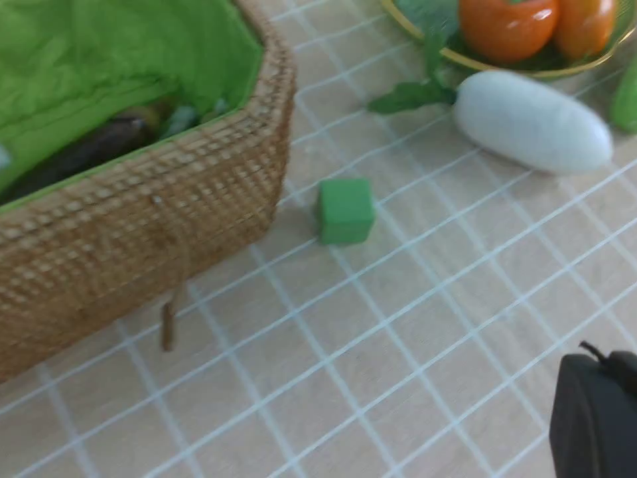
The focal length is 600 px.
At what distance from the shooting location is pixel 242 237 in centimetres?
41.3

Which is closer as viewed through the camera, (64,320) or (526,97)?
(64,320)

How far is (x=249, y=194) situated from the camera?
0.370 meters

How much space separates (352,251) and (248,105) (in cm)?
15.0

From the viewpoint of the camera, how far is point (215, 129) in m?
0.323

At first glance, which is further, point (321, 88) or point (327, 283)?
point (321, 88)

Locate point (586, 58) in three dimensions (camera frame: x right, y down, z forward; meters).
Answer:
(0.233, -0.158, 0.510)

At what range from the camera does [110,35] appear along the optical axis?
0.409 meters

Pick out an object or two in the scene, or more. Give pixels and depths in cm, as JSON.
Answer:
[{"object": "mango", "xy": [582, 23], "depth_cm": 49.2}, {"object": "dark purple eggplant", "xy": [89, 150], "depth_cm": 41.3}]

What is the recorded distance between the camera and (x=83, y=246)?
0.314 meters

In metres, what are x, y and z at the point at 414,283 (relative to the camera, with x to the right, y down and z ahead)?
(0.070, 0.032, 0.435)

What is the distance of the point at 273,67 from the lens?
0.351 m

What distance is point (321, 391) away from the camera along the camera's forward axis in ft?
1.271

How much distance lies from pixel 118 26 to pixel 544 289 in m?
0.352

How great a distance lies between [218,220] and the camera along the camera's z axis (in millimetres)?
369

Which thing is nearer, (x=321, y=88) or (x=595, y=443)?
(x=595, y=443)

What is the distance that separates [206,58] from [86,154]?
101 mm

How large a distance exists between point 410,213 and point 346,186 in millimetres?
68
